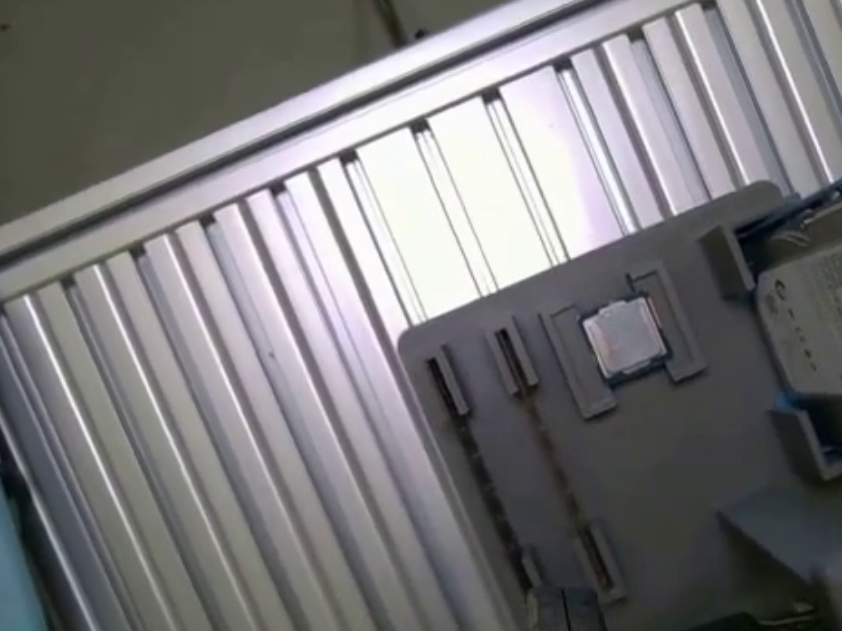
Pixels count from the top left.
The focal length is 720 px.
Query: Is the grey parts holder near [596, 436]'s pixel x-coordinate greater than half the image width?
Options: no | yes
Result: yes
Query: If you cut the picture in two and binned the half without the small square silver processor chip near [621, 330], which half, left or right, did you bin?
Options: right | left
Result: left
